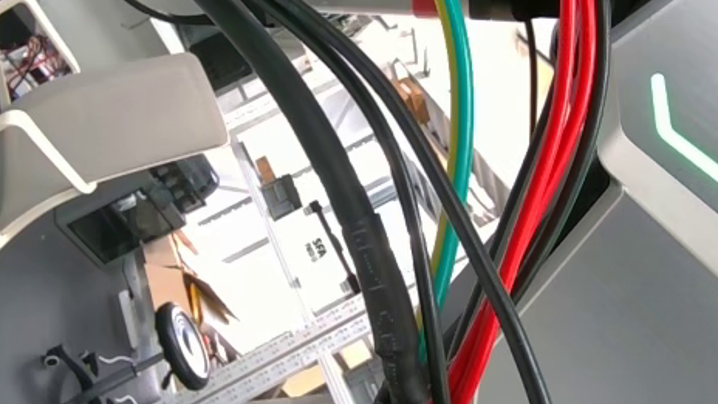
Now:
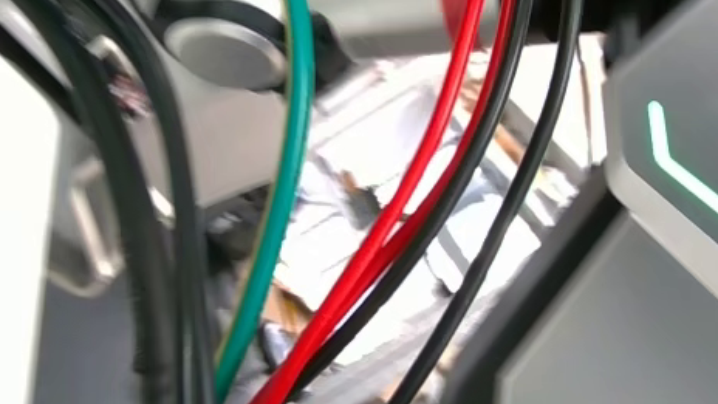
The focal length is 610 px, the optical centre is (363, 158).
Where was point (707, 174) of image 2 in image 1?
[713, 148]
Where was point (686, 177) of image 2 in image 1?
[690, 150]
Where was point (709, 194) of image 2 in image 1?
[715, 169]
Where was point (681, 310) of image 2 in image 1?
[674, 290]
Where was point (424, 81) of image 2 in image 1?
hidden
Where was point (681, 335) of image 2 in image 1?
[673, 316]
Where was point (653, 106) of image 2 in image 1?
[657, 78]
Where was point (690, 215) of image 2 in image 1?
[695, 190]
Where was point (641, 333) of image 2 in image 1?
[627, 313]
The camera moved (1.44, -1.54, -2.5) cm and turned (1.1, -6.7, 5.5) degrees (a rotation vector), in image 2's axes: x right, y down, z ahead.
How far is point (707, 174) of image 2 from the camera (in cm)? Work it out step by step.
In image 1: (713, 148)
Lens distortion: small
Without the rotation = (713, 148) rotated by (-1.1, 6.7, -5.5) degrees = (812, 120)
Disparity in x = 812 - 707 = 105 px
Pixels from centre = 812 - 363 = 449 px
Depth = (focal length * move right - pixels from centre * move ahead) / disparity = (610 * 1.44 - 449 * (-2.5)) / 105 = (878.4 - (-1122.5)) / 105 = 2000.9 / 105 = 19.1 cm
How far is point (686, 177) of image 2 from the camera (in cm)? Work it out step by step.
In image 1: (690, 150)
Lens distortion: small
Without the rotation = (690, 150) rotated by (-1.1, 6.7, -5.5) degrees = (786, 124)
Disparity in x = 786 - 686 = 100 px
Pixels from centre = 786 - 363 = 423 px
Depth = (focal length * move right - pixels from centre * move ahead) / disparity = (610 * 1.44 - 423 * (-2.5)) / 100 = (878.4 - (-1057.5)) / 100 = 1935.9 / 100 = 19.4 cm
